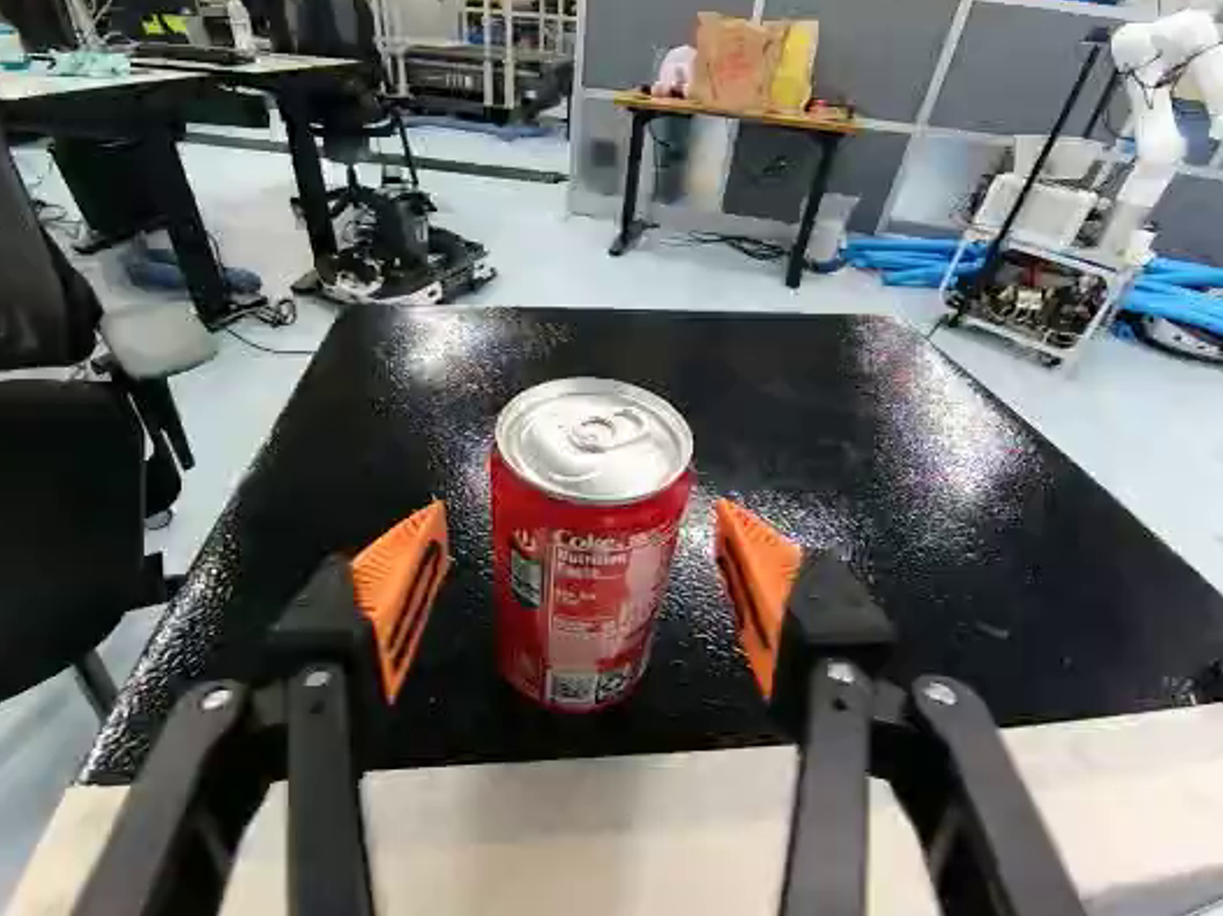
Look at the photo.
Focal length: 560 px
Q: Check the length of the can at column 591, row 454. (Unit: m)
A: About 0.112 meters, I think.
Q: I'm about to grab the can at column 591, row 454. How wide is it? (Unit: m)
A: Roughly 0.051 meters.
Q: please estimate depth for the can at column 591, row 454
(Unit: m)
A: That's 0.146 meters.
